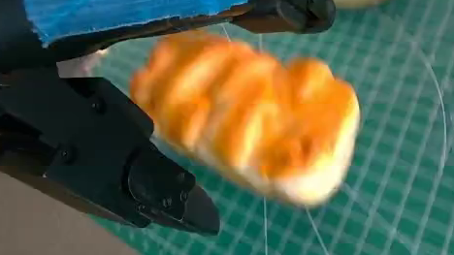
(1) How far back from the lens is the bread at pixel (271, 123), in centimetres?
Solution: 15.0 centimetres
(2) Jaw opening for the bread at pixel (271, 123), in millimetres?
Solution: 56 millimetres
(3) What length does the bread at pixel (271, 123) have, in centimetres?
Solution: 10.4 centimetres
